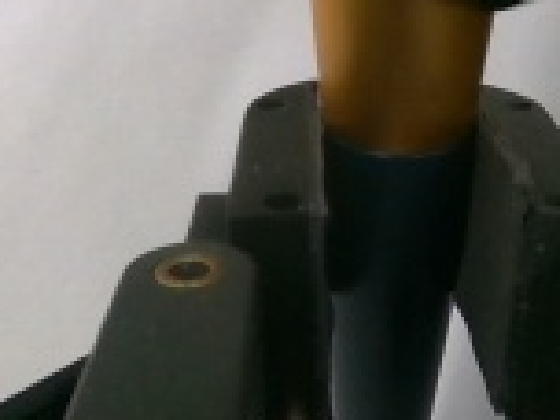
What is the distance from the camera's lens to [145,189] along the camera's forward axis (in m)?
0.20

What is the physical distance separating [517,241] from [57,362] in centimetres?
13.3

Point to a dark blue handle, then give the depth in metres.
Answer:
(392,396), 0.114 metres

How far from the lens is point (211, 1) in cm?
23.2

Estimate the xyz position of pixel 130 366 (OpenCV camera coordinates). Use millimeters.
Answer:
(-12, 12, 64)

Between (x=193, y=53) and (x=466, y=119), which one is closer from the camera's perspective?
(x=466, y=119)

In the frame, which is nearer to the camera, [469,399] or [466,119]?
[466,119]

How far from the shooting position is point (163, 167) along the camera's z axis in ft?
0.68

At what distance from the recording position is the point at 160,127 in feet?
0.70

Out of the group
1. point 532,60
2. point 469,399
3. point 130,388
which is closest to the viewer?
point 130,388

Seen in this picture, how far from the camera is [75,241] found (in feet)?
0.66

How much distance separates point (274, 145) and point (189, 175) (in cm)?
11.5

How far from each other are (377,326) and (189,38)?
0.14 metres

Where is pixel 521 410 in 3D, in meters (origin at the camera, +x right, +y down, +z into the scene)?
(0.027, 0.023, 0.088)

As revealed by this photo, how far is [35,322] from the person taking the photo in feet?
0.63

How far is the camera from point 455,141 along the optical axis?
0.302 ft

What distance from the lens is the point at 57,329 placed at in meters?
0.19
